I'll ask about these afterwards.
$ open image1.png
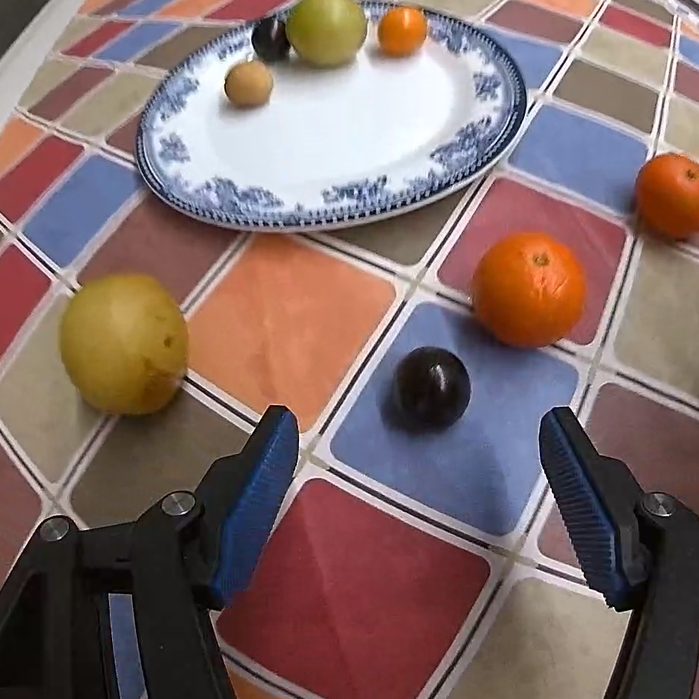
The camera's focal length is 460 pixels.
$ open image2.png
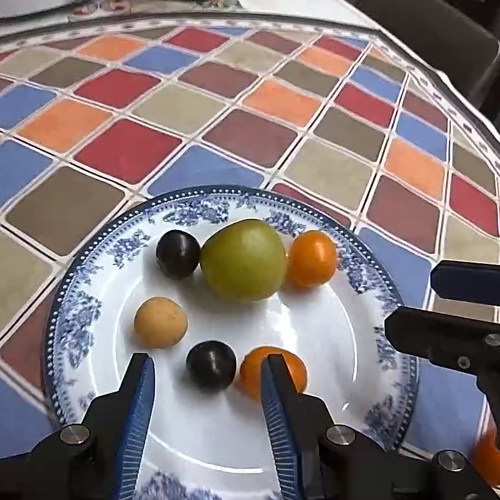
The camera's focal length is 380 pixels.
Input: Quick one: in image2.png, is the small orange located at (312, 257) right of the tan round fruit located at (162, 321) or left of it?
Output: right
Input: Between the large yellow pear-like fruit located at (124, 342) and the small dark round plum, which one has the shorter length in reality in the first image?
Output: the small dark round plum
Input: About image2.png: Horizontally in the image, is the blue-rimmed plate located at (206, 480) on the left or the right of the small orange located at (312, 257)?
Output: left
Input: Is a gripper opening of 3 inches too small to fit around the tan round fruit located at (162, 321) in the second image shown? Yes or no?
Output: no
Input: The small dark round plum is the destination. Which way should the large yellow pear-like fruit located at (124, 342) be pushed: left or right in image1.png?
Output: right
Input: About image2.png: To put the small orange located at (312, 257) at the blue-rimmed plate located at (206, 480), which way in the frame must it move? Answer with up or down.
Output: down
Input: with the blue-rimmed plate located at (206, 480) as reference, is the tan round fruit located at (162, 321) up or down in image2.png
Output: up
